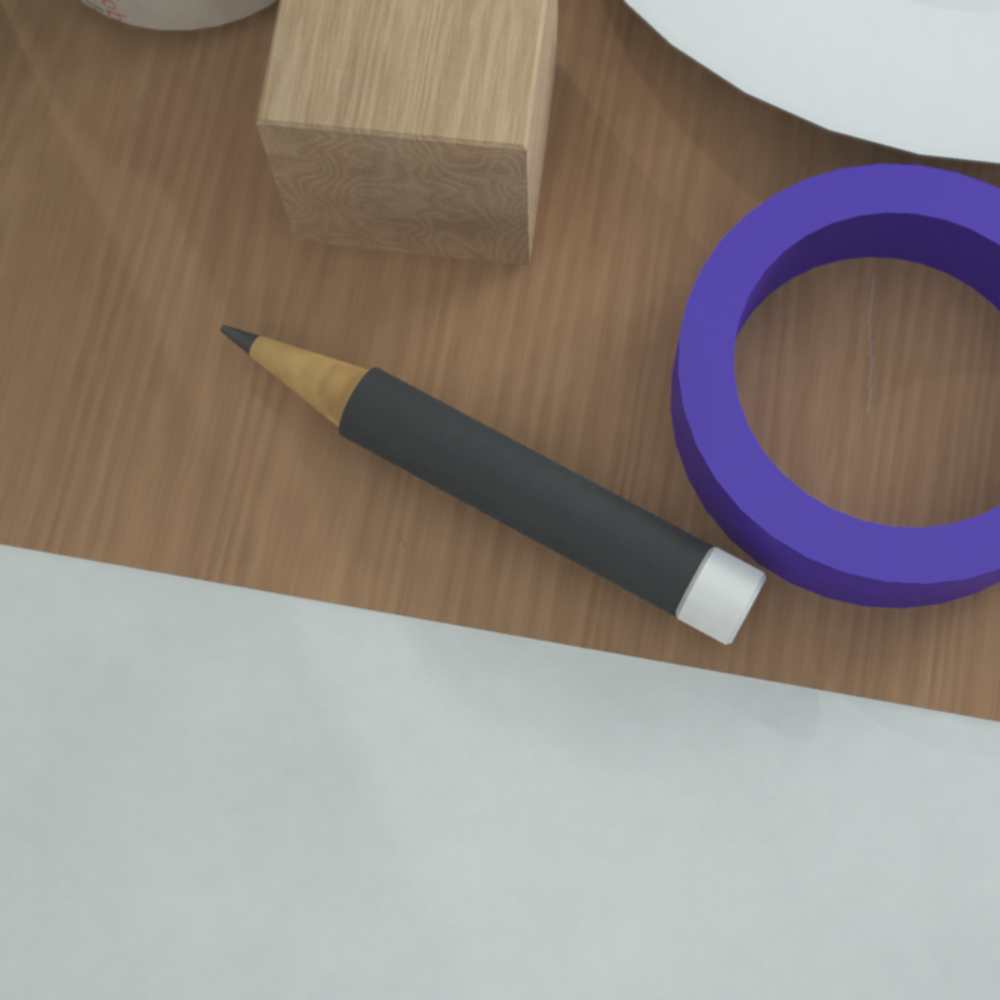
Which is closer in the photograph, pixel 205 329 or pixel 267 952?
pixel 267 952

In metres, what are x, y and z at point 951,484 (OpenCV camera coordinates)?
(0.106, -0.004, 0.375)

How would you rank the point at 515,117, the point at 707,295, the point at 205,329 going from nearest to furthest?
the point at 515,117
the point at 707,295
the point at 205,329

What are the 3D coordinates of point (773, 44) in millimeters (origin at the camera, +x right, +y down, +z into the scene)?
(67, -112, 392)

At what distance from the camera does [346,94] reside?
34.3cm

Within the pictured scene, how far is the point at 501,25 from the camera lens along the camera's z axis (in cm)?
34.7

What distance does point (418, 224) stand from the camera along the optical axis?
1.244 ft

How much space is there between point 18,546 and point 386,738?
9.9 cm

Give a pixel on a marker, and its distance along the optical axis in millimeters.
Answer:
(519, 487), 359 millimeters

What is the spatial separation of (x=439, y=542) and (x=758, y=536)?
0.07 m

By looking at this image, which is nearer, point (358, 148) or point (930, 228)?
point (358, 148)

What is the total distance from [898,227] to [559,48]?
0.10 meters

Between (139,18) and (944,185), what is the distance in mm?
205

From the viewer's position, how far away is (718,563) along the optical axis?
1.158 feet

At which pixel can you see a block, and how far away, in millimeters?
(411, 122), 341 millimeters

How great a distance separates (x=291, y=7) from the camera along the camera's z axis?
1.147 ft

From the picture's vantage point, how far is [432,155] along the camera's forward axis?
13.63 inches

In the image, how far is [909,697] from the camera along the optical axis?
361 mm

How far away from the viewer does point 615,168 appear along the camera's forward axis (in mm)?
401
